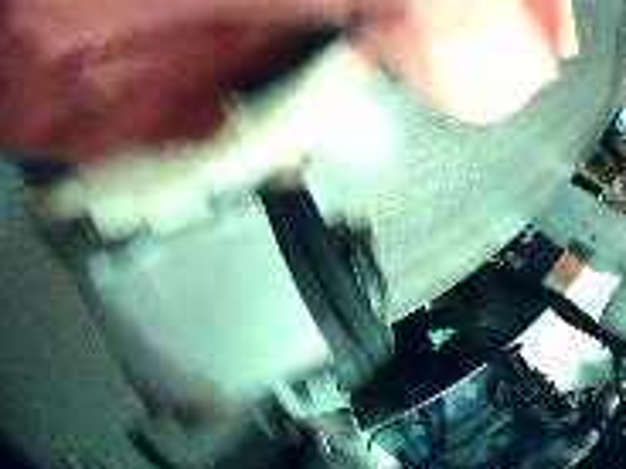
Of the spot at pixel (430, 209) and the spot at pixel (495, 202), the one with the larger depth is the spot at pixel (495, 202).
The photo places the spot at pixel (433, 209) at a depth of 11.0 centimetres.
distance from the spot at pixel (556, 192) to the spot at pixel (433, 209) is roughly 21.6 centimetres
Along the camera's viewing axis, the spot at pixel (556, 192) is 20.4 centimetres out.
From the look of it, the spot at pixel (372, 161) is 7.8 centimetres from the camera.
